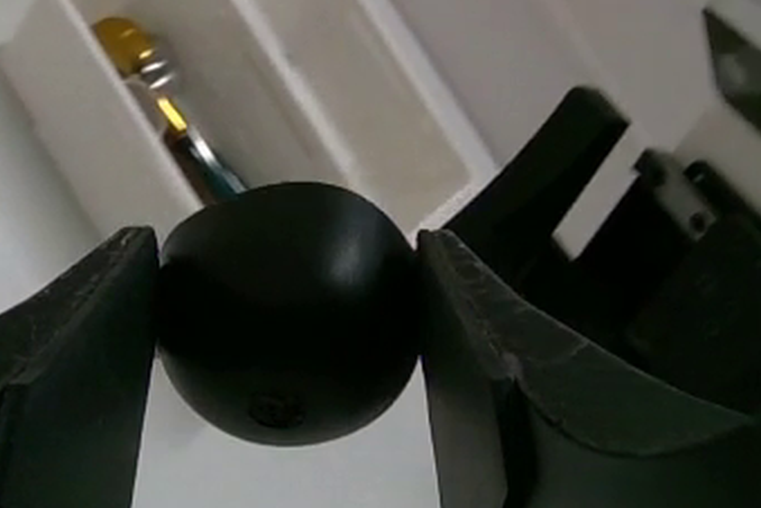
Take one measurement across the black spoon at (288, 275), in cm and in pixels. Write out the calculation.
True span: about 4.3 cm
Edges: (288, 183), (288, 446)
Apparent span = 446 - 183 = 263 px
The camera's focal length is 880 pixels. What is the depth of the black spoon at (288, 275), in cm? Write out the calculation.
Distance = focal length * true span / apparent span = 880 * 4.3 / 263 = 14.4 cm
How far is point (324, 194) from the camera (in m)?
0.143
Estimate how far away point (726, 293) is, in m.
0.237
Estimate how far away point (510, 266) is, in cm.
28.3
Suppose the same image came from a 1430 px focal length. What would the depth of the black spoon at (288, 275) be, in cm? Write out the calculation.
Distance = focal length * true span / apparent span = 1430 * 4.3 / 263 = 23.4 cm
